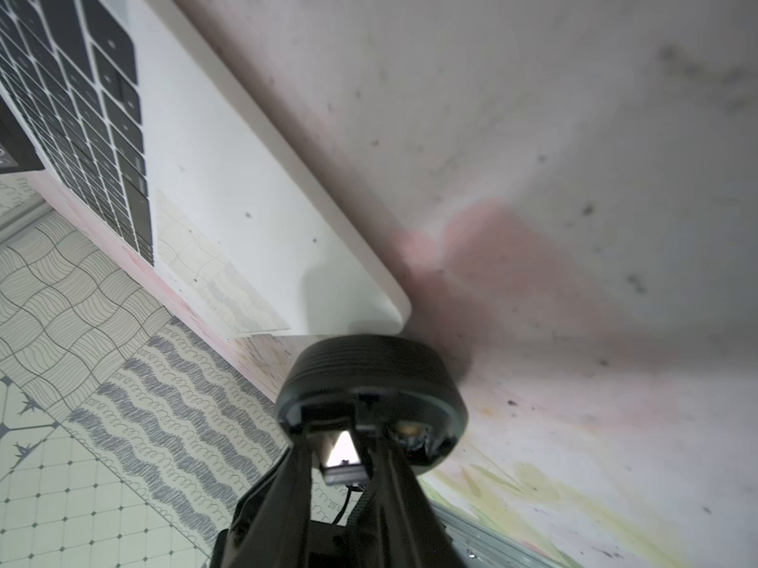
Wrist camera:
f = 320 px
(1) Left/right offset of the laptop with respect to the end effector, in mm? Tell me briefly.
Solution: Close to 63 mm to the left.
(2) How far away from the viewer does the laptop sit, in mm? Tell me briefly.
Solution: It's about 102 mm away.
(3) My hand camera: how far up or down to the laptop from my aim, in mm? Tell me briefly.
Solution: Moving 81 mm up aligns it.
